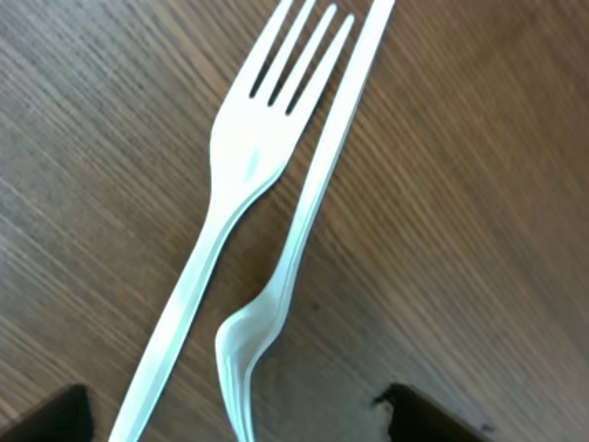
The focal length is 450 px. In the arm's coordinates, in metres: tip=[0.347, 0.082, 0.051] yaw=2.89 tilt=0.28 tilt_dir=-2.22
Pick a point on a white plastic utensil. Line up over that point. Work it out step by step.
White plastic utensil: pixel (250, 330)
Going straight down, the gripper lands at: (221, 307)
Offset right in the picture ≈ 0.009 m
Offset up in the picture ≈ -0.008 m
Picture right, in the arm's axes = (cos(yaw), sin(yaw)) = (cos(2.89), sin(2.89)) = (-0.969, 0.249)
Picture up, in the arm's axes = (-sin(yaw), cos(yaw)) = (-0.249, -0.969)
Move = offset right × picture right + offset up × picture up = 0.009 × (-0.969, 0.249) + (-0.008) × (-0.249, -0.969) = (-0.007, 0.010) m
Target = tip + move = (0.347, 0.082) + (-0.007, 0.010) = (0.340, 0.092) m
Length of the move = √((-0.007)² + 0.010²) = 0.012 m
Lined up before the move (within 0.02 m)? 0.012 < 0.02, so yes
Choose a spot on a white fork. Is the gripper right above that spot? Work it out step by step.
White fork: pixel (257, 128)
Going straight down, the gripper lands at: (221, 307)
Offset right in the picture ≈ 0.011 m
Offset up in the picture ≈ 0.061 m
Picture right, in the arm's axes = (cos(yaw), sin(yaw)) = (cos(2.89), sin(2.89)) = (-0.969, 0.249)
Picture up, in the arm's axes = (-sin(yaw), cos(yaw)) = (-0.249, -0.969)
Move = offset right × picture right + offset up × picture up = 0.011 × (-0.969, 0.249) + 0.061 × (-0.249, -0.969) = (-0.026, -0.056) m
Target = tip + move = (0.347, 0.082) + (-0.026, -0.056) = (0.321, 0.026) m
Length of the move = √((-0.026)² + (-0.056)²) = 0.062 m
Lined up (within 0.02 m)? 0.062 ≥ 0.02, so no
